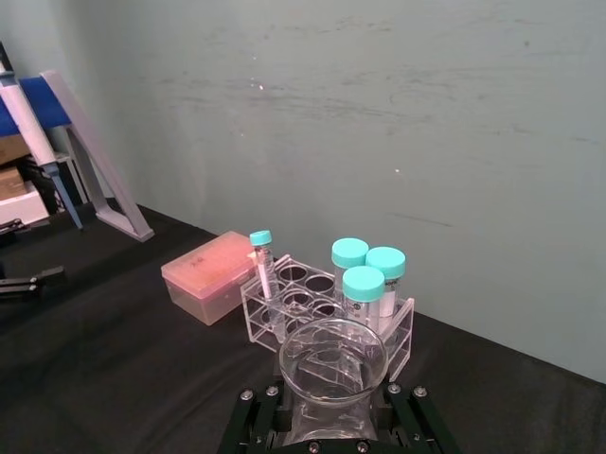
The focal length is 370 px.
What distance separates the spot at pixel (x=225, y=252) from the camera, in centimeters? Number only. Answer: 48.9
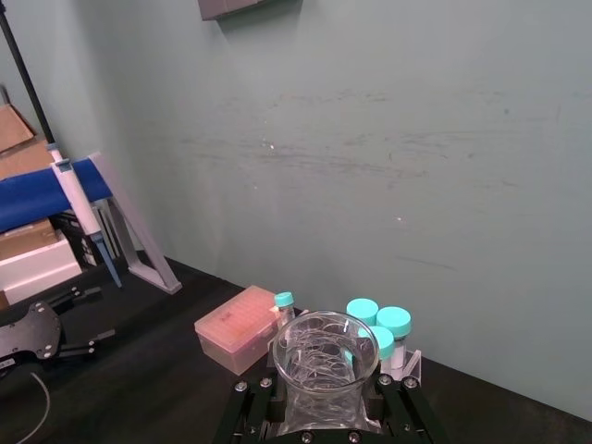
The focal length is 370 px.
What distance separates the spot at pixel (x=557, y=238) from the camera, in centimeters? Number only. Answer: 57.6
